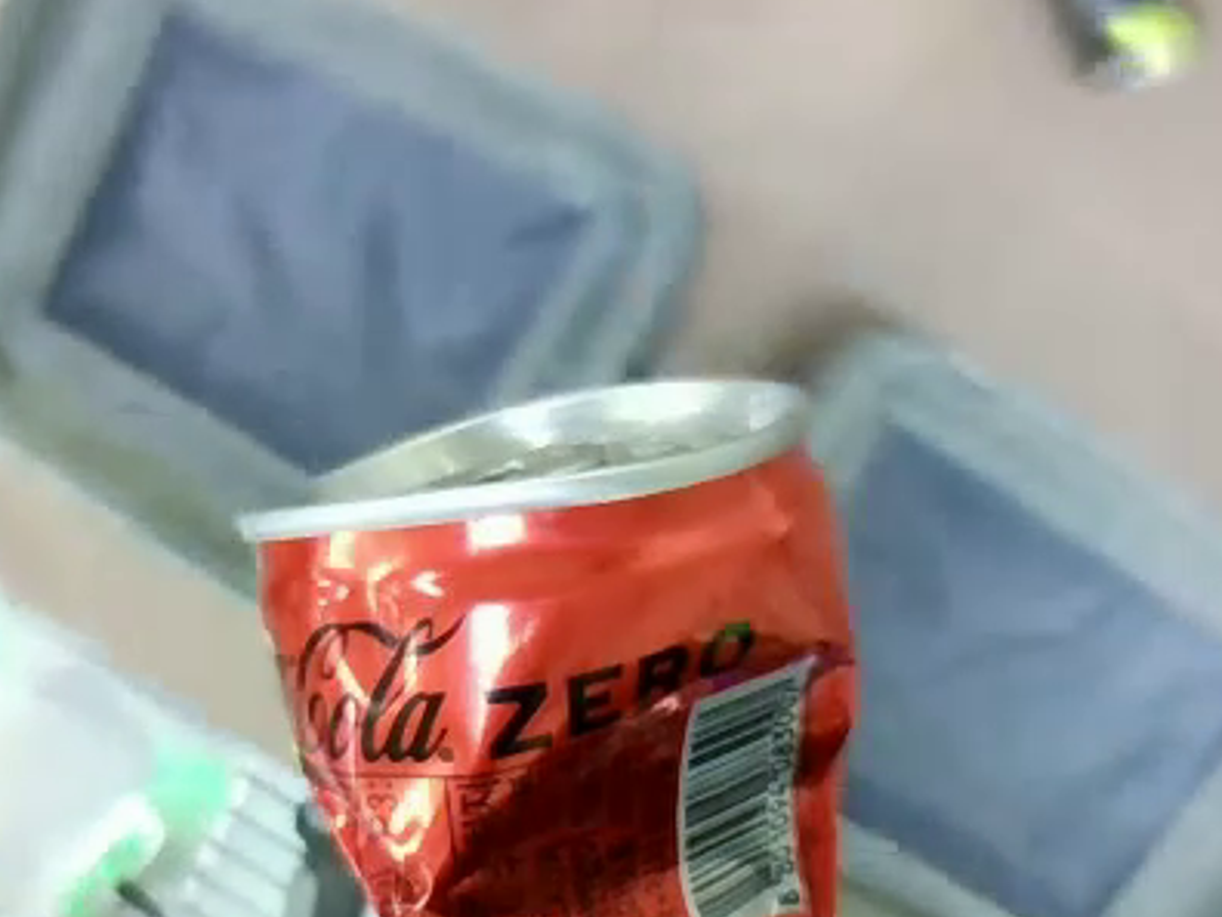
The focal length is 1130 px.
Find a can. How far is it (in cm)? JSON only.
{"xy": [556, 619], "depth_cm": 9.4}
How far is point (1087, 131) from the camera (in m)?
0.391
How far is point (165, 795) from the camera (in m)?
0.699
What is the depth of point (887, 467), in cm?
43.3
